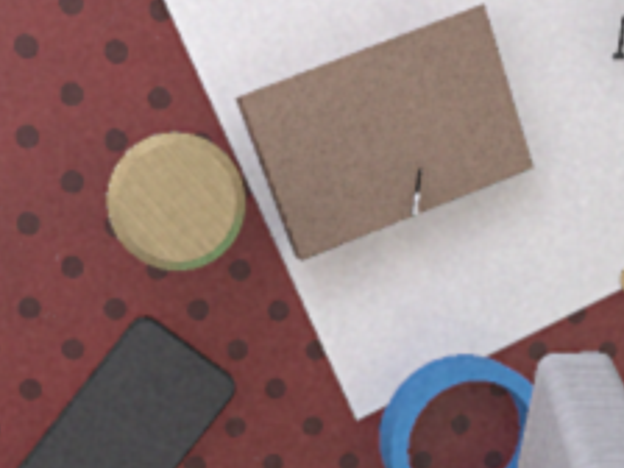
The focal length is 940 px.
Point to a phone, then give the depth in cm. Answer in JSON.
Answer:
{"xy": [112, 447], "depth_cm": 49.3}

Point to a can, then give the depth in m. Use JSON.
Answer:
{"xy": [176, 201], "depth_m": 0.364}

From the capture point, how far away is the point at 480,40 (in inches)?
19.54

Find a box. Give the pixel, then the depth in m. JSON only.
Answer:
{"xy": [385, 129], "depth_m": 0.491}

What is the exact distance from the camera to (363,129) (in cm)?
48.9

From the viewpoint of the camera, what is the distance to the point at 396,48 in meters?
0.49

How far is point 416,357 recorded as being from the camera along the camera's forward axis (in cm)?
52.8

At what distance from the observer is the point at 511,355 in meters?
0.54
